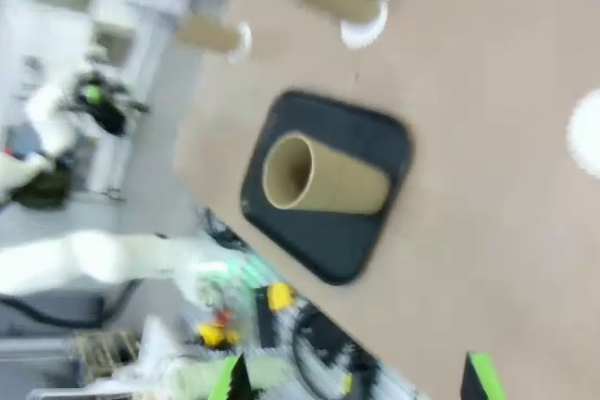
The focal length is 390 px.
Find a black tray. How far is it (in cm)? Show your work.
Pixel: (333, 245)
Edges: (289, 253), (352, 106)
Span in the image = √((352 − 289)² + (253 − 106)²) = 160 px
Physical span ≈ 26.0 cm
Distance = focal length × physical span ÷ span in the image = 390 × 26.0 ÷ 160 = 63.4 cm
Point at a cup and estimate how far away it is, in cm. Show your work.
Pixel: (360, 185)
Edges: (312, 210), (338, 150)
Span in the image = √((338 − 312)² + (210 − 150)²) = 65 px
Physical span ≈ 7.6 cm
Distance = focal length × physical span ÷ span in the image = 390 × 7.6 ÷ 65 = 45.6 cm
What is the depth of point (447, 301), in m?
0.480
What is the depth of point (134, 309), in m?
3.441
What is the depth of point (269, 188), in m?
0.459
